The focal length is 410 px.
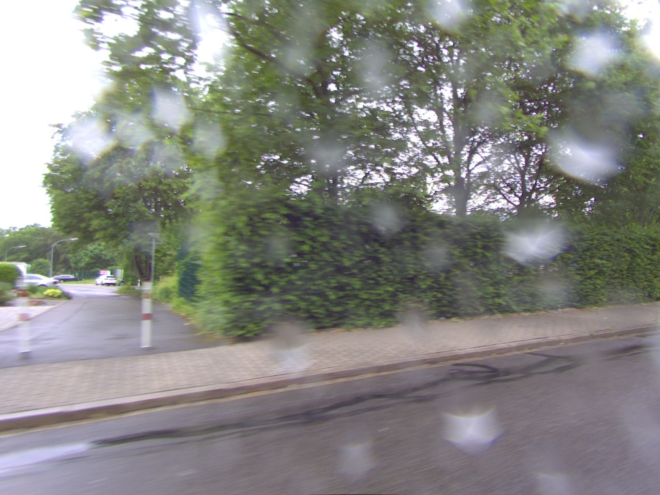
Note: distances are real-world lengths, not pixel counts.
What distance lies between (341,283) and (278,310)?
130 cm

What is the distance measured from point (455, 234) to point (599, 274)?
5600 mm

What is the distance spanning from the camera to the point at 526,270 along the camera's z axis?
9896 millimetres

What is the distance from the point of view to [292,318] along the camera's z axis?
7.29m

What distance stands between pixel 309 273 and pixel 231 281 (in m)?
1.38

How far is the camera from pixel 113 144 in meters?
24.5

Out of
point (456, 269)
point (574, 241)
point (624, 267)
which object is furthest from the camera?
point (624, 267)

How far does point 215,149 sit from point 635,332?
34.0 ft

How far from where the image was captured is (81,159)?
81.5 ft

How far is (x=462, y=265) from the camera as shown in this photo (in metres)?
9.02

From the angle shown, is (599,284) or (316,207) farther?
(599,284)

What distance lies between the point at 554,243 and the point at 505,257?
2.10 meters

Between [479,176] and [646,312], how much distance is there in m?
7.12

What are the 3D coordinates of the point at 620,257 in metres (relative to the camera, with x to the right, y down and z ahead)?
(8.85, 0.30, 11.77)

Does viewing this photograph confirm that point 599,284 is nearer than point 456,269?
No

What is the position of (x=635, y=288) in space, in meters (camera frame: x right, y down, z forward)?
(9.44, 1.22, 11.93)

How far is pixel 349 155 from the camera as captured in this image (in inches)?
379

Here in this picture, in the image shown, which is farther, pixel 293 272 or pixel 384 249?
pixel 384 249

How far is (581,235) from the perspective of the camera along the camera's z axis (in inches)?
431

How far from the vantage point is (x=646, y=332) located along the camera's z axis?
7.88m

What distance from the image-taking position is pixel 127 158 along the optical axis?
945 inches

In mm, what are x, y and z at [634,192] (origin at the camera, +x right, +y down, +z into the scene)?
(9857, -1716, 12511)

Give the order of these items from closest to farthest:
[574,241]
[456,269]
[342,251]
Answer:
[342,251] → [456,269] → [574,241]
